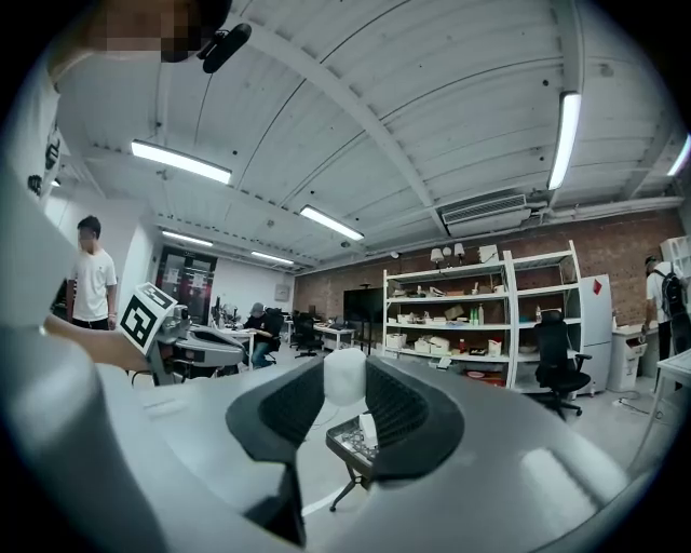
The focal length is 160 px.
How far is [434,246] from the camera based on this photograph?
3.00m

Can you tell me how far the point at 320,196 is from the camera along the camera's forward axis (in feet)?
7.56

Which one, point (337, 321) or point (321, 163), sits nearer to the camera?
point (321, 163)

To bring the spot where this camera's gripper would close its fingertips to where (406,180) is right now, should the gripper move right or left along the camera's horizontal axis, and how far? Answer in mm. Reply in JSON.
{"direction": "right", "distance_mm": 806}

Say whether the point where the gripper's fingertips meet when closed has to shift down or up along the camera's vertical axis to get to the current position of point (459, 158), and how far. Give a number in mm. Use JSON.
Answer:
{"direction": "up", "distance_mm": 1401}

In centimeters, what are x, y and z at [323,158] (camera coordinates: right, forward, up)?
(-25.9, 161.8, 136.0)

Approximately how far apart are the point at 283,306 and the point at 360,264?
11.662 ft

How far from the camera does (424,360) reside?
8.699 ft

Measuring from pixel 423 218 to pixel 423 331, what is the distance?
208.5 cm

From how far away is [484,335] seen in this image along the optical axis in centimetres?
207.0

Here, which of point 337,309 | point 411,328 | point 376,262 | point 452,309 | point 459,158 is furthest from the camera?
point 337,309

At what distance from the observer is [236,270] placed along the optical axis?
4996 millimetres

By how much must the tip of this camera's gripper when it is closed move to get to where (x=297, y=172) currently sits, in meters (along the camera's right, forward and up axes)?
(-0.611, 1.716, 1.384)

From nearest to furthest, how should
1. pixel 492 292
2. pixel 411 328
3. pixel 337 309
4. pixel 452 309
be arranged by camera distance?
pixel 492 292 < pixel 452 309 < pixel 411 328 < pixel 337 309

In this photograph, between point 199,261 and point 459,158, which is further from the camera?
point 199,261

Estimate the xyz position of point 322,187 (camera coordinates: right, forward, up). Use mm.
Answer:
(-334, 2120, 1262)

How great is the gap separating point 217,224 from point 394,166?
368.5 centimetres

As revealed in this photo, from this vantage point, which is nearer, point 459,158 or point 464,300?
point 459,158

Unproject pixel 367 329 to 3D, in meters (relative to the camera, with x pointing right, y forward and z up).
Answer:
(0.506, 3.666, -1.249)

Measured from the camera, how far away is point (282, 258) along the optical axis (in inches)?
171.02

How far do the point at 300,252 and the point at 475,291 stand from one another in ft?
14.28

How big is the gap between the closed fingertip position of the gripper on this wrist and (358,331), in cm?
394.3

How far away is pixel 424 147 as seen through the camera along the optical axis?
4.464 feet

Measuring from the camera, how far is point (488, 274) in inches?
86.24

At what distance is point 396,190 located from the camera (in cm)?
210.0

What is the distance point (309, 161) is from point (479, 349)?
3446 mm

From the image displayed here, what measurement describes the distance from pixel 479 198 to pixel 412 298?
190.0 cm
